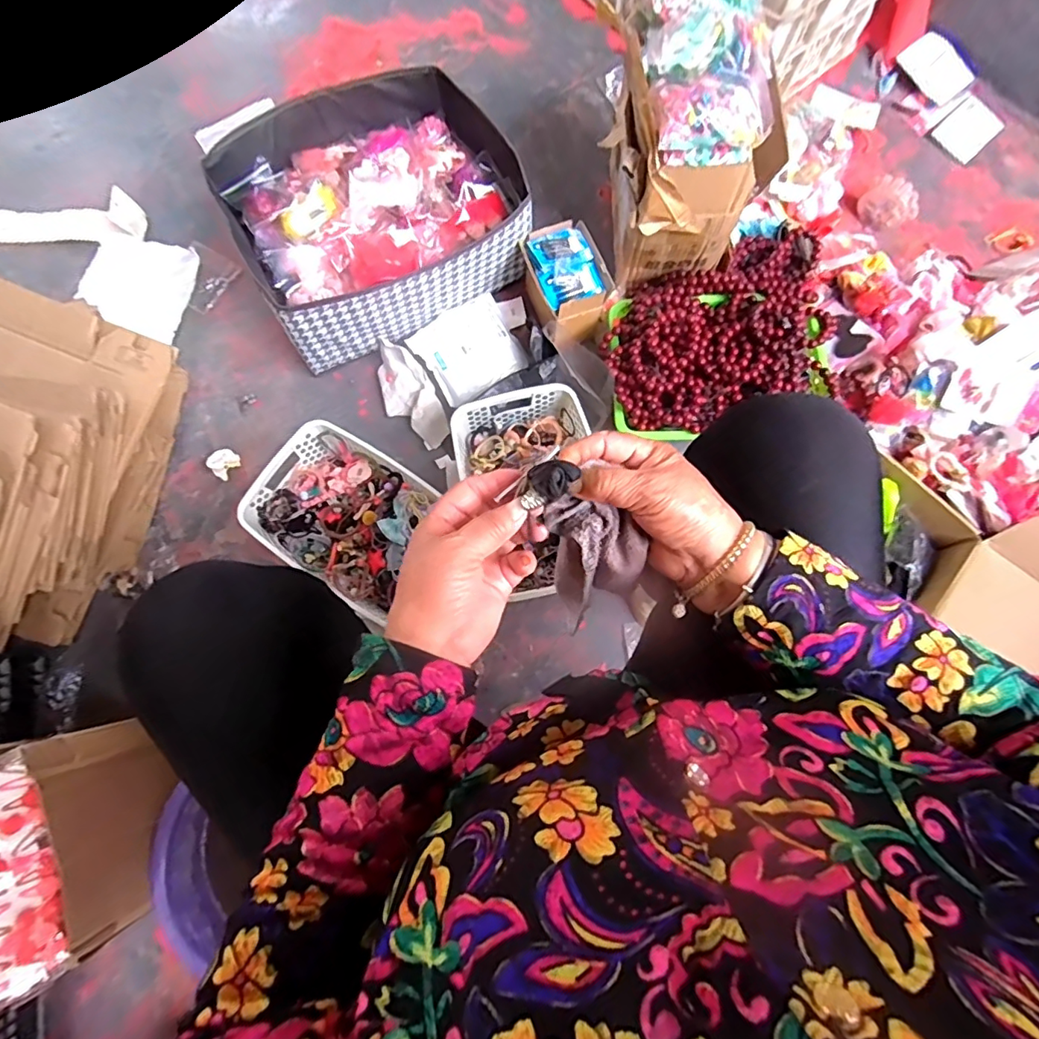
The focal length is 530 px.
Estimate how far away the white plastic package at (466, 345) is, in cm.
86.4
